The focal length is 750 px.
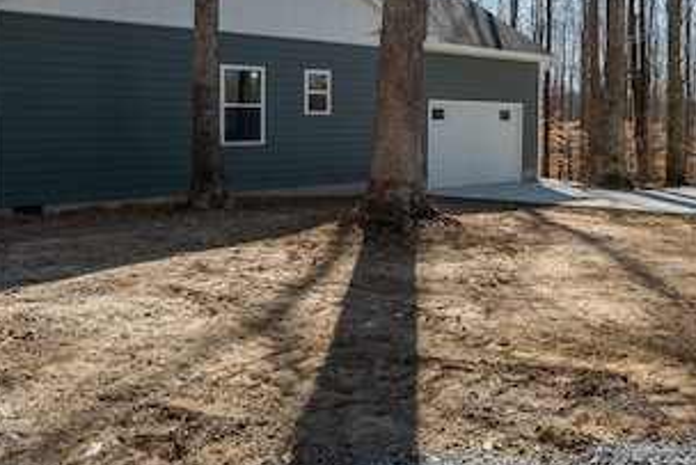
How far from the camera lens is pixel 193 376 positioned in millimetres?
3679

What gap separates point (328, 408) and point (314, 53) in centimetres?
924

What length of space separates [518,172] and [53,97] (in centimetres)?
881

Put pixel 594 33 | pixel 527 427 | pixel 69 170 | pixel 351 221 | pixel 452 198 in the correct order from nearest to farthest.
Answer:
1. pixel 527 427
2. pixel 351 221
3. pixel 69 170
4. pixel 452 198
5. pixel 594 33

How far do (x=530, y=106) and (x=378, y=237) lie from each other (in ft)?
28.1

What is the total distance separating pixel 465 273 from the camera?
595cm

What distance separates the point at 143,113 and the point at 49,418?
7759 mm

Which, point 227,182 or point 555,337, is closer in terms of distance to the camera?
point 555,337

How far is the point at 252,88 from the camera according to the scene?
11259 millimetres

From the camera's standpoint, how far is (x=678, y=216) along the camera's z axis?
9.13 meters

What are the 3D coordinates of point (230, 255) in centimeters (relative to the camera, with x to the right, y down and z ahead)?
(-101, 17, 680)

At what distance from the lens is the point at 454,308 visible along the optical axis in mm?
4895

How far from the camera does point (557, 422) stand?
3056mm

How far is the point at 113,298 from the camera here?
520cm

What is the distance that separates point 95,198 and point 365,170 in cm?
443

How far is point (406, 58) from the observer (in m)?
7.36

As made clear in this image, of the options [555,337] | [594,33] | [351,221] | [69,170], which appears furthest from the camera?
[594,33]

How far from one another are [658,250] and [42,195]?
7.38 metres

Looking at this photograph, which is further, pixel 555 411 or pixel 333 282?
pixel 333 282

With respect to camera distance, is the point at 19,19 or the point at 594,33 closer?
the point at 19,19

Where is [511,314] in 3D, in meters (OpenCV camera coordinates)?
(1.04, 0.51, 4.72)

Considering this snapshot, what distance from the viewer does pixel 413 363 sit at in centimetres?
383

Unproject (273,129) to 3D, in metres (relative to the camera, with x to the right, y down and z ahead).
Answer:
(-1.12, -1.61, 11.52)
